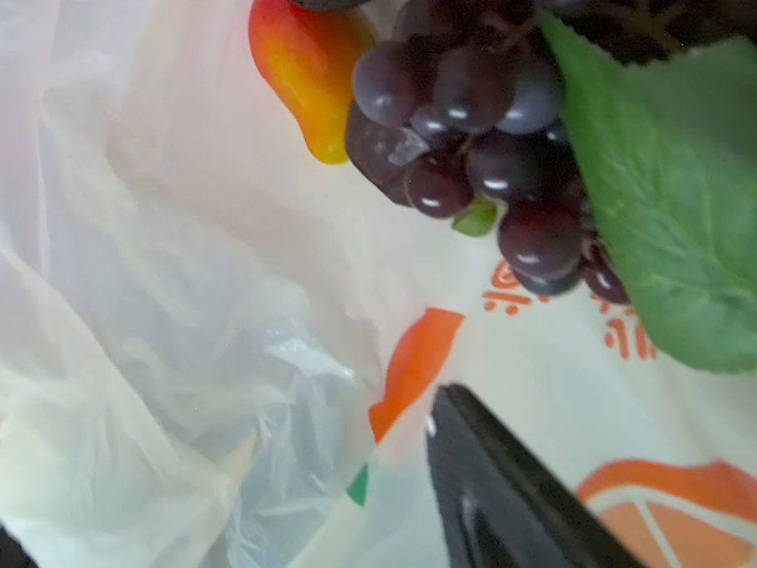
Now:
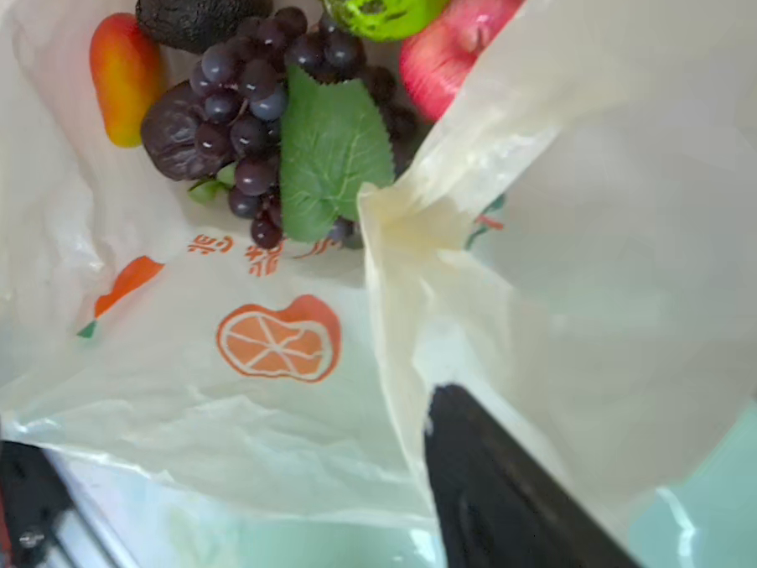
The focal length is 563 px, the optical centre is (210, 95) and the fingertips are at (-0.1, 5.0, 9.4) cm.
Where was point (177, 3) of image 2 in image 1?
out of view
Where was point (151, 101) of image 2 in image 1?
[353, 92]
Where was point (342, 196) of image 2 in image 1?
out of view
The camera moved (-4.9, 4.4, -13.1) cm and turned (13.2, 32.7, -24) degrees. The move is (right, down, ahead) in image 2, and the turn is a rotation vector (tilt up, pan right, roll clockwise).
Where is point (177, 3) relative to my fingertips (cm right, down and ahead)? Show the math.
Match in image 1: out of view, so can't triangulate
Estimated depth ~ 32.3 cm
Right of the camera ~ -1.9 cm
Down from the camera ~ -4.9 cm
From the fingertips = (right, down, depth) - fingertips = (-1.9, -4.9, 32.3) - (-0.1, 5.0, 9.4) = (-1.8, -9.9, 22.9) cm
Is that point where the fingertips would close? no
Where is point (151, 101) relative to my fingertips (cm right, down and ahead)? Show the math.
Match in image 1: (353, 92)
Lens distortion: small
With the camera's turn undone = (353, 92) rotated by (-13.2, -32.7, 24) degrees = (-12, 217)
Disparity in x = -12 - 151 = -163 px
Pixels from centre = -12 - 210 = -222 px
Depth = (focal length * move right - pixels from centre * move ahead) / disparity = (563 * (-4.9) - (-222) * (-13.1)) / (-163) = (-2758.7 - 2908.2) / (-163) = -5666.9 / (-163) = 34.8 cm
Right of the camera = (x - centre x) * depth / focal length = (151 - 210) * 34.8 / 563 = -3.6 cm
Down from the camera = (y - centre y) * depth / focal length = (101 - 95) * 34.8 / 563 = 0.4 cm
From the fingertips = (right, down, depth) - fingertips = (-3.6, 0.4, 34.8) - (-0.1, 5.0, 9.4) = (-3.5, -4.6, 25.4) cm
Is that point where the fingertips would close? no
